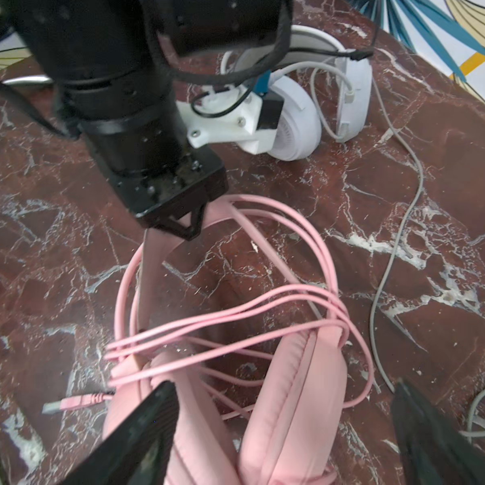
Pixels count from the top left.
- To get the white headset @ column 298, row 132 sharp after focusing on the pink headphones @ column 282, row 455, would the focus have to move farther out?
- yes
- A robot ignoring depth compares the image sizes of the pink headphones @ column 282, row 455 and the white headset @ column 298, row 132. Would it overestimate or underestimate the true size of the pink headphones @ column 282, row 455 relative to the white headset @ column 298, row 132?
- overestimate
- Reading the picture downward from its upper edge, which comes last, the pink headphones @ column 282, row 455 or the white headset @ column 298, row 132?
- the pink headphones
